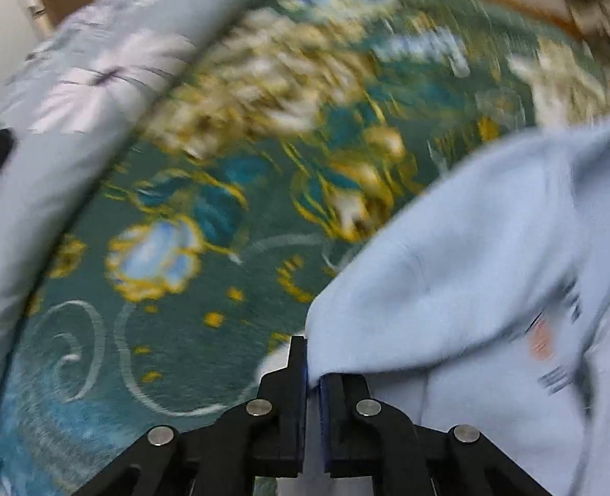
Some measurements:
Straight-line distance, the surface at (394, 416) to the light blue garment at (498, 260): 3.3 in.
The light blue garment at (498, 260) appears at a camera distance of 4.4 in.
The surface at (394, 416) appears at a camera distance of 2.5 in.
